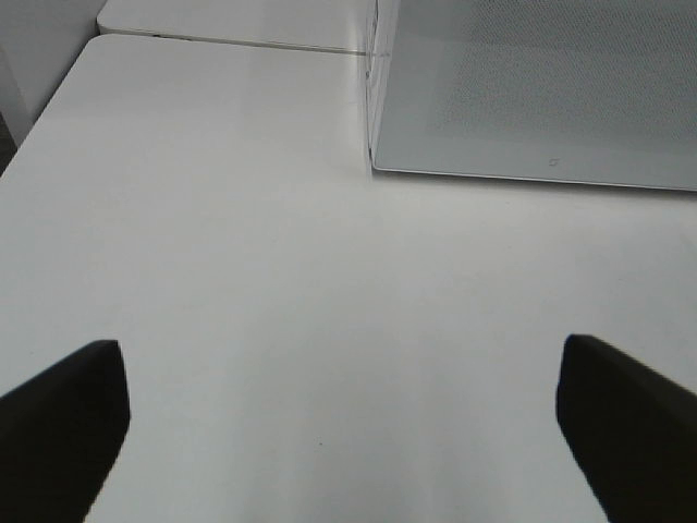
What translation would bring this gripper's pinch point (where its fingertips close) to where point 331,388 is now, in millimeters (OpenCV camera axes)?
(-10, 73, 252)

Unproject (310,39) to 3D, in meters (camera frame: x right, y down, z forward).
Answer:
(-0.045, -0.250, 0.683)

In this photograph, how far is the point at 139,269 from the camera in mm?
431

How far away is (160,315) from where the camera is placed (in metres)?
0.40

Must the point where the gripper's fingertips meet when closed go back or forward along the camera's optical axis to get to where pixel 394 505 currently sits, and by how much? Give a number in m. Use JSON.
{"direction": "forward", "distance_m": 0.205}

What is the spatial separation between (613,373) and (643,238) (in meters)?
0.44

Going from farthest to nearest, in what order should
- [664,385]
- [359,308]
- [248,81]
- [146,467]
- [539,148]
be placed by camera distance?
[248,81] > [539,148] > [359,308] > [146,467] > [664,385]

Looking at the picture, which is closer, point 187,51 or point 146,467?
point 146,467

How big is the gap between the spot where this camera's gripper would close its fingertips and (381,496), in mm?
244

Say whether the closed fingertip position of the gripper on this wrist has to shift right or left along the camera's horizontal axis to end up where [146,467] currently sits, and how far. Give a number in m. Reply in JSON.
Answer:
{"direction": "left", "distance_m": 0.122}

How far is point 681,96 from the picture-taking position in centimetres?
44.1

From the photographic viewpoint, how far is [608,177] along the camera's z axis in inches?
19.90

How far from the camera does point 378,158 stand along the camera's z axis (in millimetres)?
491

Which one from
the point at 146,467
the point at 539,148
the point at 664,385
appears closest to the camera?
the point at 664,385

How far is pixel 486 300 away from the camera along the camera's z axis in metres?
0.43

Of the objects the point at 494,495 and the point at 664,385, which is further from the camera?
the point at 494,495

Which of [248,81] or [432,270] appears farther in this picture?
[248,81]

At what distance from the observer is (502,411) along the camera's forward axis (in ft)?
1.21

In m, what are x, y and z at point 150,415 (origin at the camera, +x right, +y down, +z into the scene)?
(-0.127, 0.116, 0.353)

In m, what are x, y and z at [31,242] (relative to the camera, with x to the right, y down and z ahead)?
(-0.257, 0.004, 0.442)

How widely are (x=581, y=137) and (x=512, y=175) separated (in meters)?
0.07

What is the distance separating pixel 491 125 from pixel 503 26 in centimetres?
8.8

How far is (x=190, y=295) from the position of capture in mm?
417

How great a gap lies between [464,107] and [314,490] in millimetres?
313

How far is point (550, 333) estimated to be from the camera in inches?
16.17

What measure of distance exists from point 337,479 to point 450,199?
270mm

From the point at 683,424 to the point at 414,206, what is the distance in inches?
16.30
